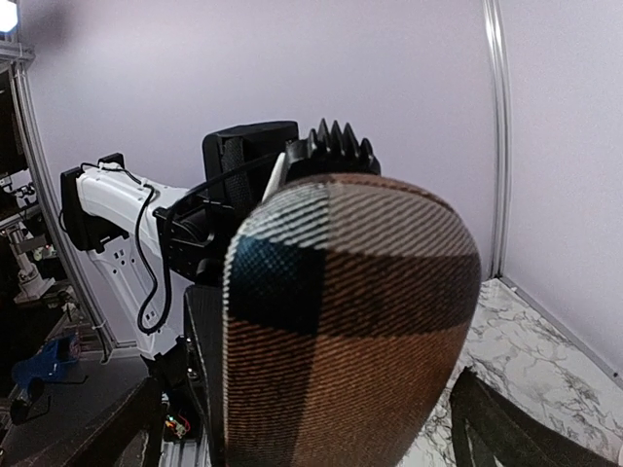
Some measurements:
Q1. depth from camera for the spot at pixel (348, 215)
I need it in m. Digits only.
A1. 0.062

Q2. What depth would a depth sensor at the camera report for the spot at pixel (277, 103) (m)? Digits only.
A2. 0.607

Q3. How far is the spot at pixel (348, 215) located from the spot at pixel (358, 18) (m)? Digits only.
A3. 0.659

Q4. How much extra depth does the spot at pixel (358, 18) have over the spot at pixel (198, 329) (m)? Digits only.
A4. 0.435

